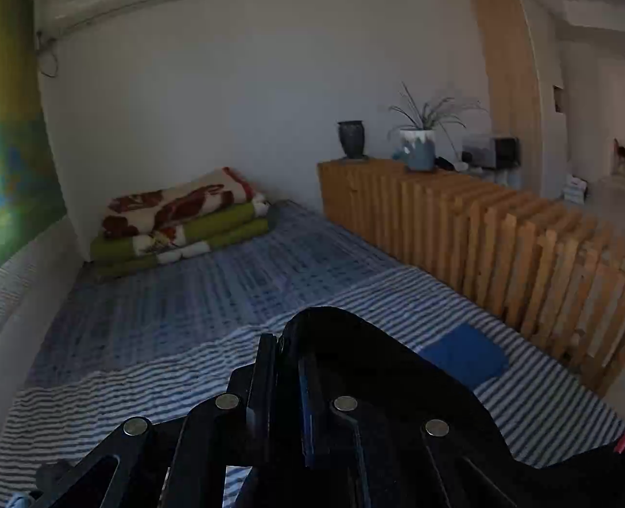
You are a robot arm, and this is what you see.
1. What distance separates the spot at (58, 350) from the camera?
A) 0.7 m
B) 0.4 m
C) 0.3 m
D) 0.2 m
A
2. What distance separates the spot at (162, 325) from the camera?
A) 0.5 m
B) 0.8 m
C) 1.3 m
B
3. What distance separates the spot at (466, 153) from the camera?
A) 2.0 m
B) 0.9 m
A
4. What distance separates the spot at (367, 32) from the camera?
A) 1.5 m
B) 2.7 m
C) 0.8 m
A
